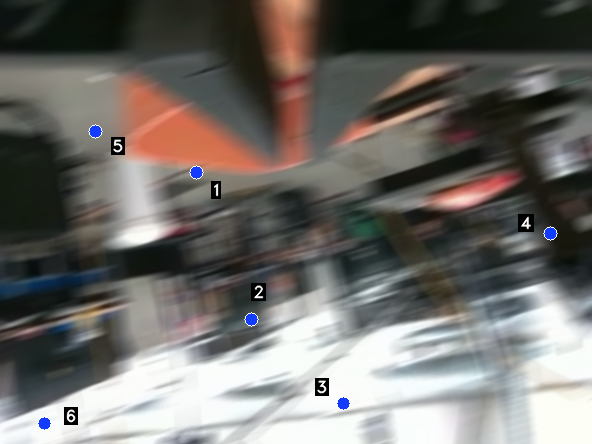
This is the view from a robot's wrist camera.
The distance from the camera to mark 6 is 3.8 metres.
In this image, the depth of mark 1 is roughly 3.3 metres.
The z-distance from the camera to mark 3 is 4.8 metres.
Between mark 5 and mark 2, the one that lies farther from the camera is mark 2.
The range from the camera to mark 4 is 0.5 metres.
